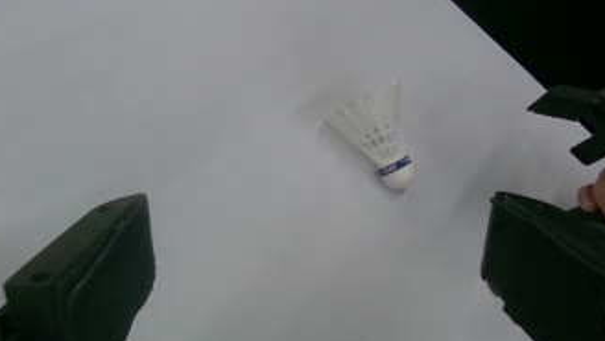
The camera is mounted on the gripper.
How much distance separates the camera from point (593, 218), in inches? 12.5 inches
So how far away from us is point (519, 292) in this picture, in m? 0.079 meters
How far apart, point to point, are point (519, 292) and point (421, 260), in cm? 23.7 centimeters
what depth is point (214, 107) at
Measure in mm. 294 millimeters
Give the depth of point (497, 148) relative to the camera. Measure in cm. 39.5 centimeters
